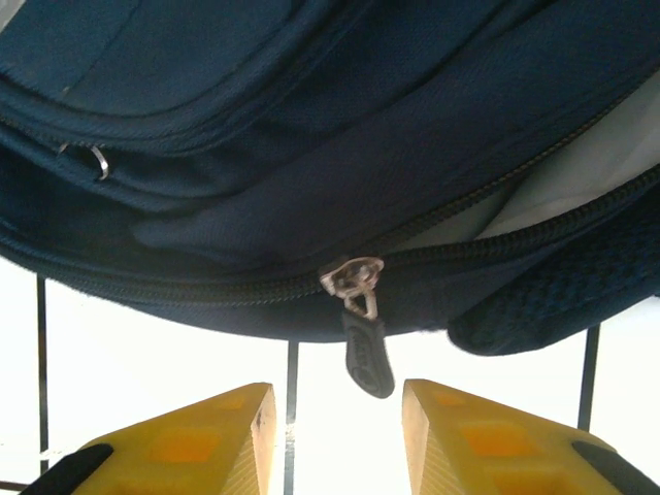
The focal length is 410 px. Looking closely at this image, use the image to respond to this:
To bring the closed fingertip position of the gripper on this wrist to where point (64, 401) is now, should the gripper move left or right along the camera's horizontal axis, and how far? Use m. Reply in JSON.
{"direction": "left", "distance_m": 0.106}

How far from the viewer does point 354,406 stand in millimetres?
144

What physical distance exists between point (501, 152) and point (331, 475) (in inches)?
4.92

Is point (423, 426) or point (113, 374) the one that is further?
point (113, 374)

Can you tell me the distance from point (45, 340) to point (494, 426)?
0.541 feet

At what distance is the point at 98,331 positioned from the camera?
15.4cm

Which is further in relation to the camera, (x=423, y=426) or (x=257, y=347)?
(x=257, y=347)

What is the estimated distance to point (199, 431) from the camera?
69 millimetres

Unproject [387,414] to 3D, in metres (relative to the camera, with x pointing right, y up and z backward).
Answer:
(0.020, -0.057, -0.143)

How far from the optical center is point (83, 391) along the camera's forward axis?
157 millimetres

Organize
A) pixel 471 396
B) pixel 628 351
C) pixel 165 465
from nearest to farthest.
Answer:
pixel 165 465
pixel 471 396
pixel 628 351

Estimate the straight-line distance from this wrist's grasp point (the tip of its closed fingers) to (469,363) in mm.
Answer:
64

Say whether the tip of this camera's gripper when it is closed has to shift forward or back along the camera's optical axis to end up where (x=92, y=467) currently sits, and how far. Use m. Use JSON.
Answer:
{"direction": "back", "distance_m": 0.036}

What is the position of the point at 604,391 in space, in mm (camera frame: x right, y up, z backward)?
(91, -46, -134)

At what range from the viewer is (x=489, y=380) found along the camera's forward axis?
138 mm

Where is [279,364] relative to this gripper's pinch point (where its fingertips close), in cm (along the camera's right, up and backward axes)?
(-2.0, -0.6, -5.3)

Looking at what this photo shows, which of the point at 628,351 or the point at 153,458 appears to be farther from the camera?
the point at 628,351

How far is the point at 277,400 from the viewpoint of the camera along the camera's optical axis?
147 millimetres

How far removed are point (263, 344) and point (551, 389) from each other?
0.100 metres

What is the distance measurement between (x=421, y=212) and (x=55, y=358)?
0.500 ft

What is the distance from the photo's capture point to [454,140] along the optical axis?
0.083 meters

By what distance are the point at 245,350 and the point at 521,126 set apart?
0.370 feet

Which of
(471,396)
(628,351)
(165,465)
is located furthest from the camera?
(628,351)

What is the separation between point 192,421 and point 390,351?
0.275 feet

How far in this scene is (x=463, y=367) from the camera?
13.9 cm

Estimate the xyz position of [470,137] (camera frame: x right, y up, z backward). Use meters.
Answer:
(0.029, 0.023, -0.083)

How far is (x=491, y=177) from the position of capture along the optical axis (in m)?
0.087
